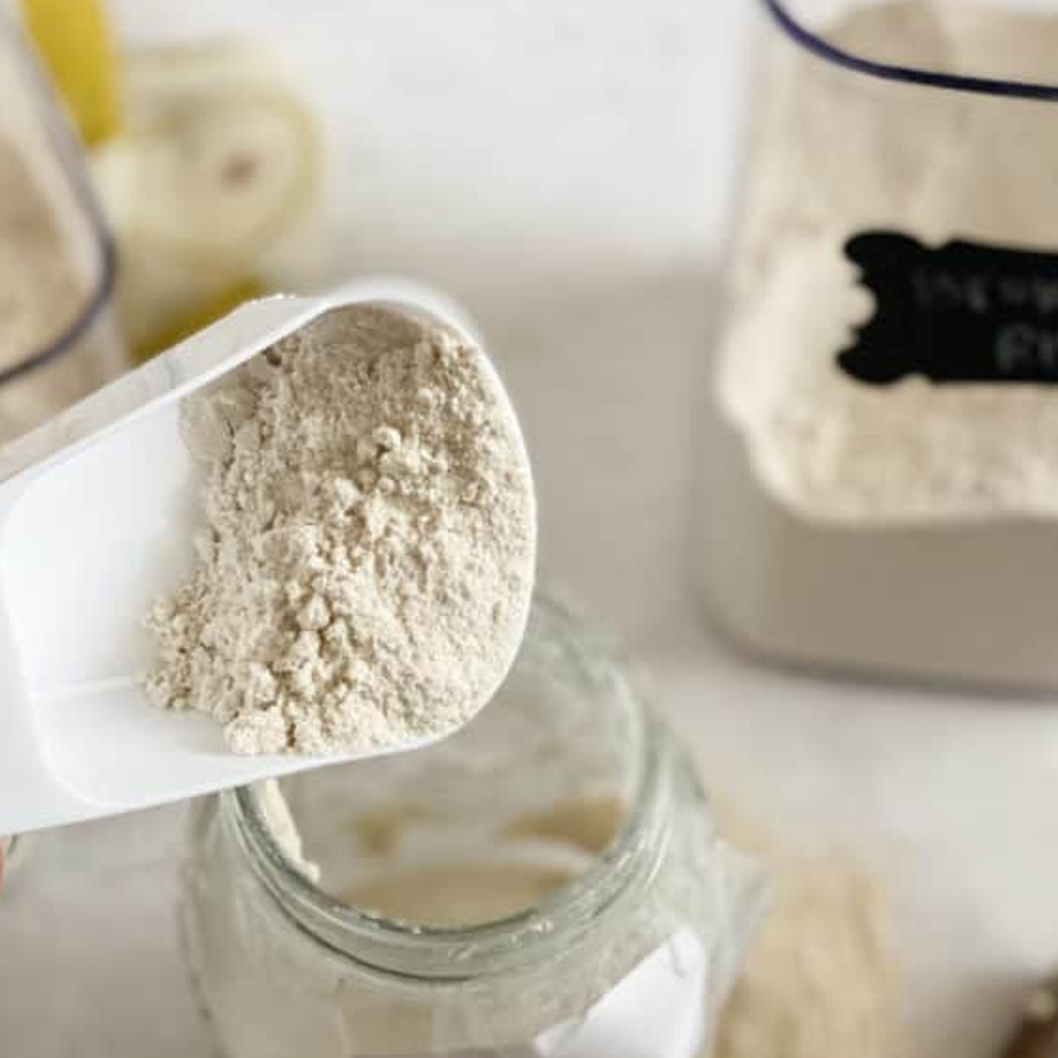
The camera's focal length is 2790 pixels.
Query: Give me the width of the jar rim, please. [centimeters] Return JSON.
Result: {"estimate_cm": 6}
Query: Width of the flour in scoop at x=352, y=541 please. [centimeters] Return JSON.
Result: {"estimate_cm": 6}
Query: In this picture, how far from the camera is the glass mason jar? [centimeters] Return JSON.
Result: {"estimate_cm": 41}
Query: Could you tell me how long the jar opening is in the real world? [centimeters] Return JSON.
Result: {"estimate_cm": 7}
